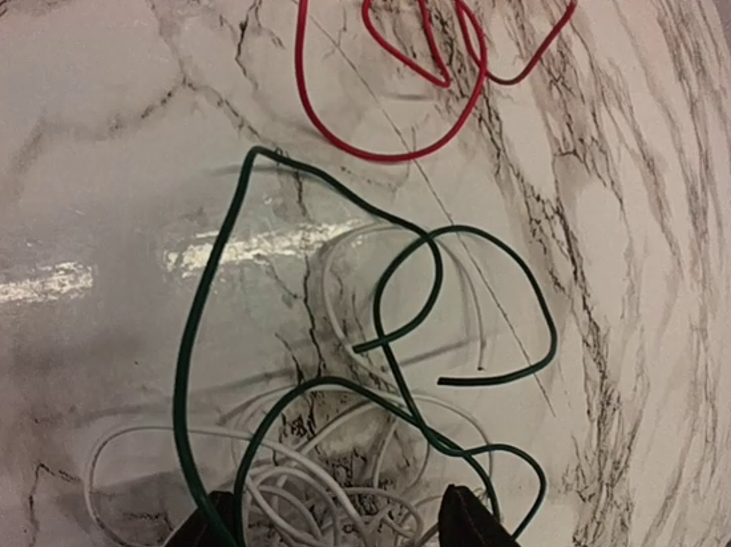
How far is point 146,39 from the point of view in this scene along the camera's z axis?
9.5 centimetres

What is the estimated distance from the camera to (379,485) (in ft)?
0.410

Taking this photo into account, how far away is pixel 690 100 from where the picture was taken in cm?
25.3

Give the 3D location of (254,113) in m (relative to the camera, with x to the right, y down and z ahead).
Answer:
(-0.028, -0.041, 0.109)

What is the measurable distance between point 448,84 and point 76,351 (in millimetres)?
125

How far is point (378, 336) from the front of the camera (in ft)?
0.410

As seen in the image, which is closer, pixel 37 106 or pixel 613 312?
pixel 37 106

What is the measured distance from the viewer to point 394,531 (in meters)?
0.128

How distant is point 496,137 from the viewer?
0.490ft

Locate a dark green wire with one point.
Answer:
(188, 352)

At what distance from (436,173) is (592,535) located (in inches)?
7.59

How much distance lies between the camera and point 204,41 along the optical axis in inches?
4.03

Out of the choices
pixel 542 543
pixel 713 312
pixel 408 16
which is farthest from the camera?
pixel 713 312

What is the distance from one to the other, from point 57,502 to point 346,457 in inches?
3.05

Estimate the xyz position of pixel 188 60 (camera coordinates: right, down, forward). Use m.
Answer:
(-0.044, -0.054, 0.100)

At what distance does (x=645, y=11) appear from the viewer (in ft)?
0.749

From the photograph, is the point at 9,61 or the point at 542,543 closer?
the point at 9,61

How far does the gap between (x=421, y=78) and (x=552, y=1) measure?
4.00 inches
